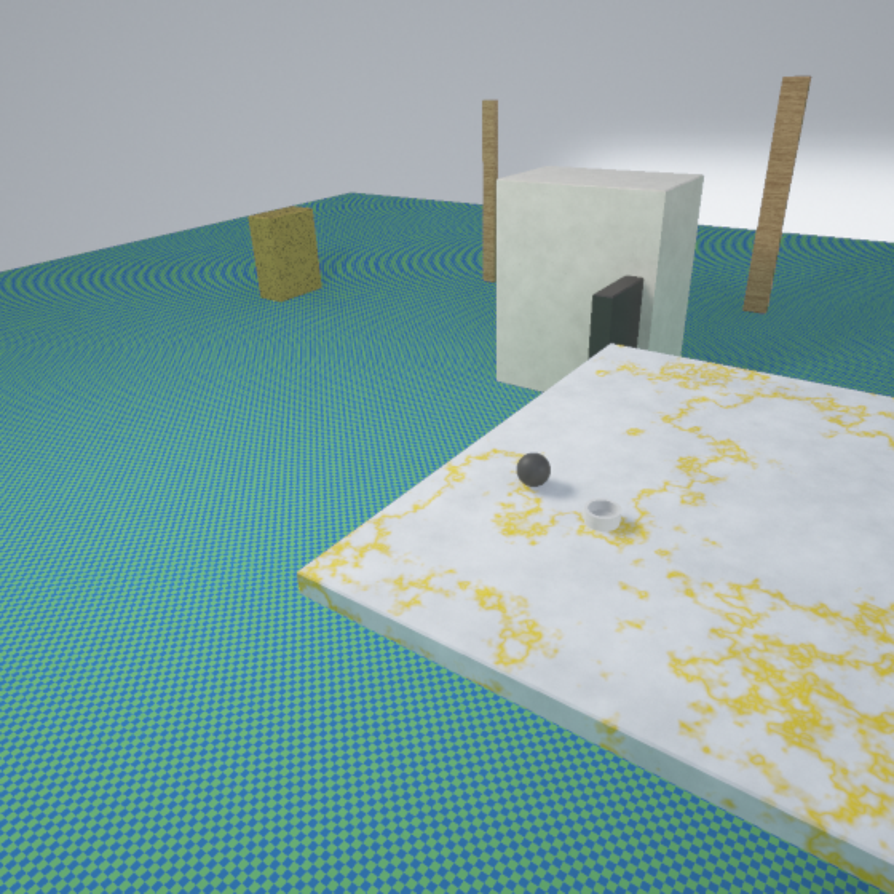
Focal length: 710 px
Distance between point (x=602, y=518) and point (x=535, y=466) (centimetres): 10.2 cm
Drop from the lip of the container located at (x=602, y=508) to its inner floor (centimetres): 1.3 cm
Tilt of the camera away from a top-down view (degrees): 62 deg
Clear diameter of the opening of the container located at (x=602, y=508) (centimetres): 3.2 cm
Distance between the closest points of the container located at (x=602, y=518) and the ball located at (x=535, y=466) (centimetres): 6.2 cm
